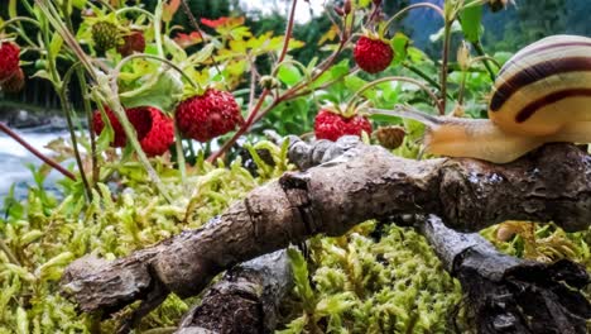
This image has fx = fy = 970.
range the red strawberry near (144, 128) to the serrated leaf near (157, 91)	15 mm.
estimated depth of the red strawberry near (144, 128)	196 mm.
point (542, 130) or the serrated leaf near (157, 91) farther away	The serrated leaf near (157, 91).
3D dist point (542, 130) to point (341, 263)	42 mm.
